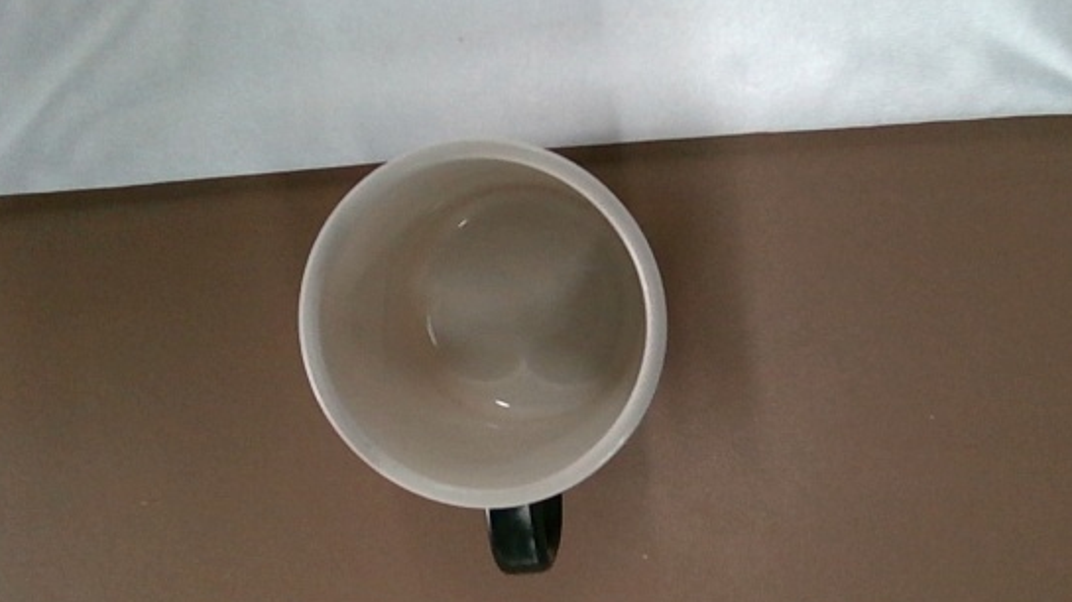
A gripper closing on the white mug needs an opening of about 0.098 meters.
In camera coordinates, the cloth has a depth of 0.265 meters.
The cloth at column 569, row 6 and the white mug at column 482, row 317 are 0.114 meters apart.
